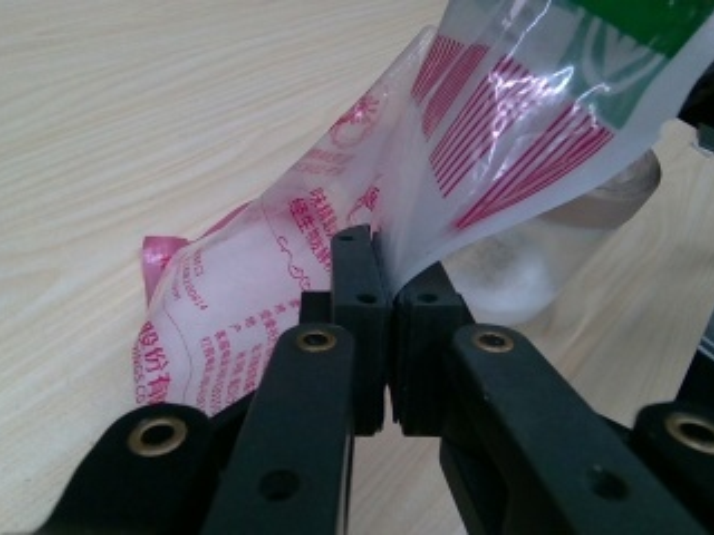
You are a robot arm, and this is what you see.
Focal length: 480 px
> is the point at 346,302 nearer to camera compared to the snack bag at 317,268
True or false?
true
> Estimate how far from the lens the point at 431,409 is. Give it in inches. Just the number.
3.3
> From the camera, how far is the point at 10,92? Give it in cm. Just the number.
27.2
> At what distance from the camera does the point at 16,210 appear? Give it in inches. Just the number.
8.7
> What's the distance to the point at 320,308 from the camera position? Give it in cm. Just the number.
9.3
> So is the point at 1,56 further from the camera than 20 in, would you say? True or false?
false
